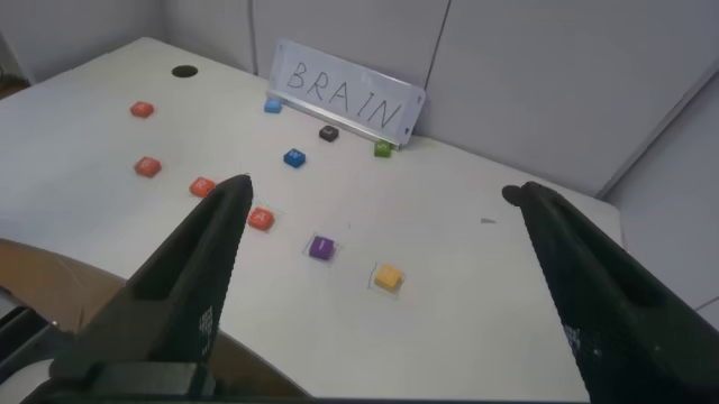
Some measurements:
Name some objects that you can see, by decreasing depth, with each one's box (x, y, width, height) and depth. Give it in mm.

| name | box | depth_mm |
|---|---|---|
| blue cube | [264, 99, 18, 14] | 790 |
| small whiteboard | [267, 39, 159, 108] | 757 |
| black cube | [319, 126, 19, 17] | 745 |
| red cube | [130, 101, 24, 17] | 731 |
| green cube | [374, 140, 18, 18] | 730 |
| blue cube | [283, 149, 23, 19] | 686 |
| red cube | [135, 157, 27, 20] | 630 |
| red cube | [190, 177, 26, 21] | 611 |
| purple cube | [309, 236, 25, 24] | 557 |
| yellow cube | [374, 265, 28, 27] | 542 |

